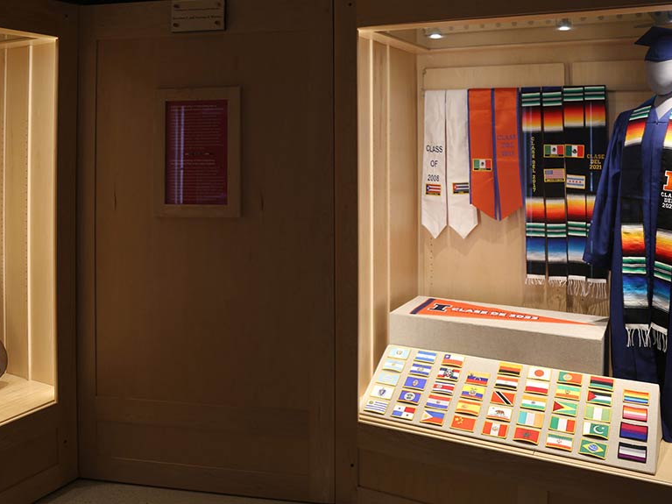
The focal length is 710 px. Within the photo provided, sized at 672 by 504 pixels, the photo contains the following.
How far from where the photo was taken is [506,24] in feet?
9.87

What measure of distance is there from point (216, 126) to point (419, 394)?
55.2 inches

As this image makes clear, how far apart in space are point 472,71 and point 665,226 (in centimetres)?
111

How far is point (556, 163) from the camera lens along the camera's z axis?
126 inches

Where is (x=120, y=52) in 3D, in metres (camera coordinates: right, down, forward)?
(-0.95, -0.88, 3.11)

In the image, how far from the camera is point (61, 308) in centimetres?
313

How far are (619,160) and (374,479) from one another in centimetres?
165

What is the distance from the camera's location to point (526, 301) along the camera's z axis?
3.37 meters

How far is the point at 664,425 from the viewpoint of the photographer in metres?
2.88

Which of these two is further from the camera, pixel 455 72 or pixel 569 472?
pixel 455 72

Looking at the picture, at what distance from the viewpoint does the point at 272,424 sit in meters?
3.04

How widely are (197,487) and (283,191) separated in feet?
4.45

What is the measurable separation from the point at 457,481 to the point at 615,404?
0.66m

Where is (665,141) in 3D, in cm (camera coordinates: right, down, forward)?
(128, -43, 286)

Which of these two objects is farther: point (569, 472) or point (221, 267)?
point (221, 267)

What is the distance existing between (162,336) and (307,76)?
1287 millimetres

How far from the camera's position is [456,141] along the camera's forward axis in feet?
11.0

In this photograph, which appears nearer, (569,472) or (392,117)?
(569,472)

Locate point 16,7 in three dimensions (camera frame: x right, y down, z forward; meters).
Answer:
(-1.30, -0.99, 2.84)

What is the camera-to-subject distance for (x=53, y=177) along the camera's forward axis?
3.08 metres

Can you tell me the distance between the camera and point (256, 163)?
3004 mm
